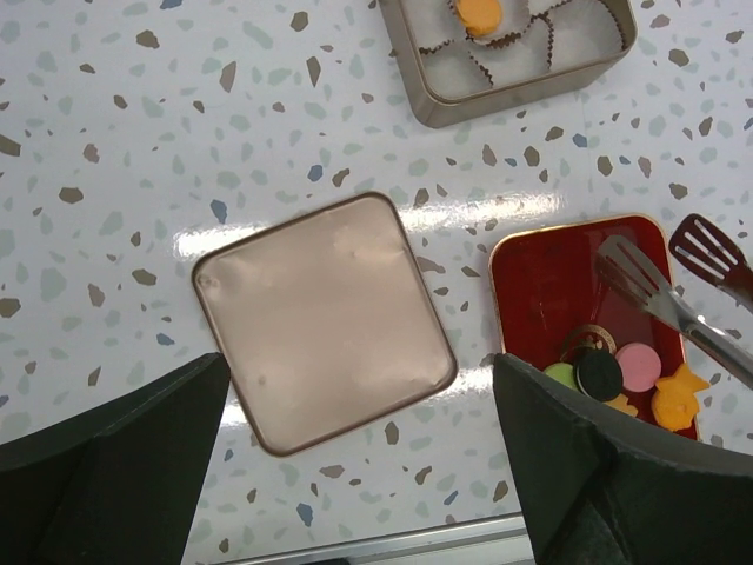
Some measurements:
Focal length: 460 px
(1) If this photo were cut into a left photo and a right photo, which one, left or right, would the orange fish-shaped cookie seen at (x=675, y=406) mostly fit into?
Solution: right
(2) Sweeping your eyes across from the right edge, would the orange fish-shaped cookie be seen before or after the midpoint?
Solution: before
